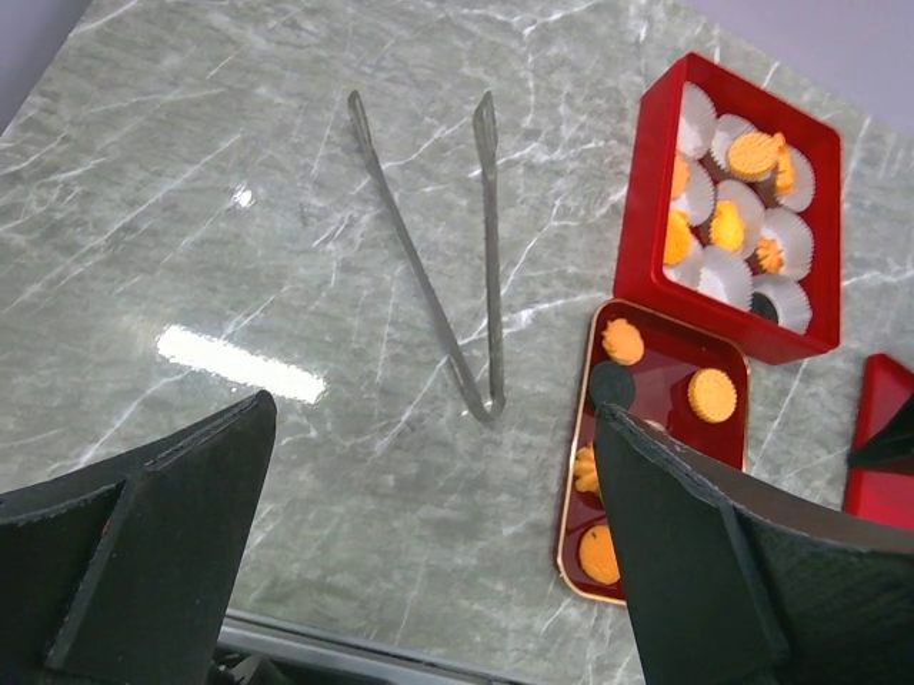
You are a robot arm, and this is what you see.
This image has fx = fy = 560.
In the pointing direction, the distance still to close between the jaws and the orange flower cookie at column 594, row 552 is 6.9 centimeters.
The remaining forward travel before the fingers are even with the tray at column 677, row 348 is 24.0 centimeters.
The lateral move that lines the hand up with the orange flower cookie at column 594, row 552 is 11.2 centimeters to the right.
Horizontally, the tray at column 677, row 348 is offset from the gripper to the right.
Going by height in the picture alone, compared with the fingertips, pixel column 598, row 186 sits higher.
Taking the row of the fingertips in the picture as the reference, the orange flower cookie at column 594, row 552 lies below it.
